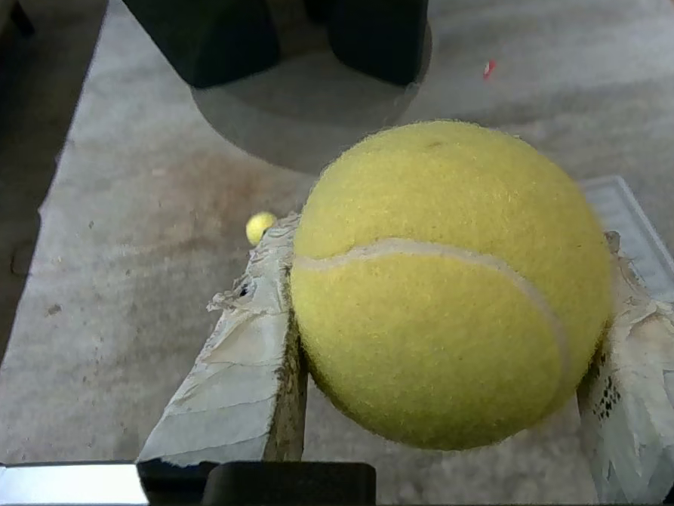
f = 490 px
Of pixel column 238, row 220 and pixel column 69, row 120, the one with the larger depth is pixel column 69, row 120.
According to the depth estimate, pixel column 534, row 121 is 990 millimeters from the camera.
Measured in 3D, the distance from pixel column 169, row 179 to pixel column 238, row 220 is 212 millimeters.
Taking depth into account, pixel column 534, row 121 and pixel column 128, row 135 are 919 millimeters apart.
